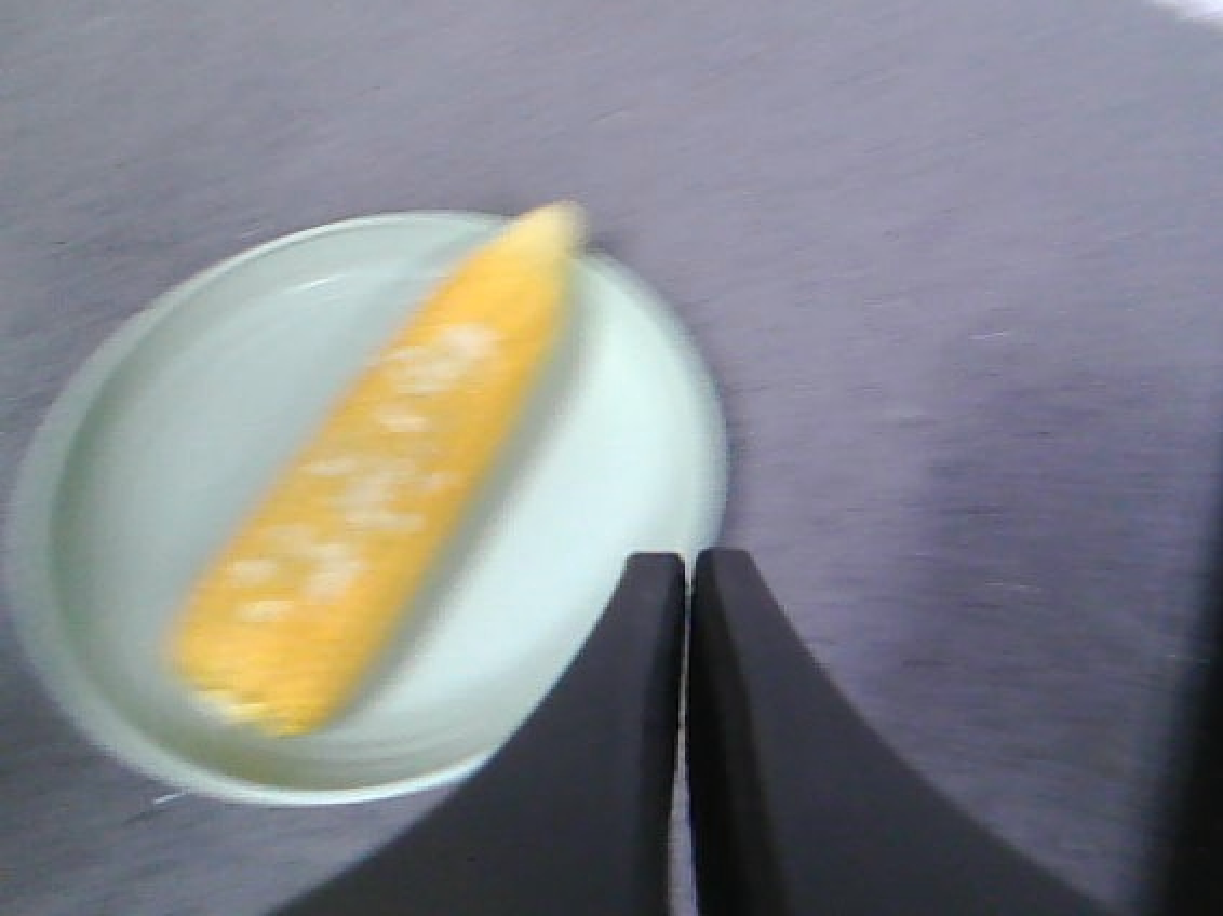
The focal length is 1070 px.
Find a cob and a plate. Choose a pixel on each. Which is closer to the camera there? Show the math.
Cob: pixel (281, 634), depth ≈ 25.9 cm
Plate: pixel (160, 441), depth ≈ 32.8 cm
Comparison: 25.9 < 32.8
Closer to the camera: cob
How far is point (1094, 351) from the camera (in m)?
0.397
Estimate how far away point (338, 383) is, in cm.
34.8
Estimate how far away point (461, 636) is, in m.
0.303
